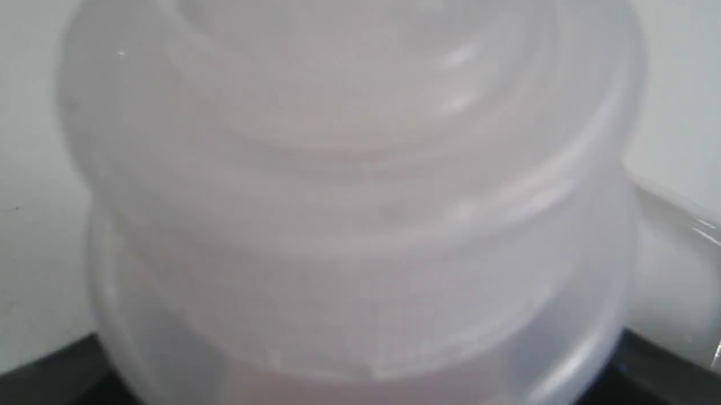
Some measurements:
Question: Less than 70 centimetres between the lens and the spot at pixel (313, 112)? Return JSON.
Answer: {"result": true}

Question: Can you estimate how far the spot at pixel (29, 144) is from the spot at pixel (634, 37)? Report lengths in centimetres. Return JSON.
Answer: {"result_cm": 35.6}

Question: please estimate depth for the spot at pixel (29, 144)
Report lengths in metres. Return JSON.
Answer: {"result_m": 0.261}

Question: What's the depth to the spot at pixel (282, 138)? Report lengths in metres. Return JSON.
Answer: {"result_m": 0.294}

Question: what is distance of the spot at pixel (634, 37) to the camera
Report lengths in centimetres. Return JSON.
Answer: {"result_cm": 32.3}

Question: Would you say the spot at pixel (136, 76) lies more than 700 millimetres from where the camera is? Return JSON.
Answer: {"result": false}

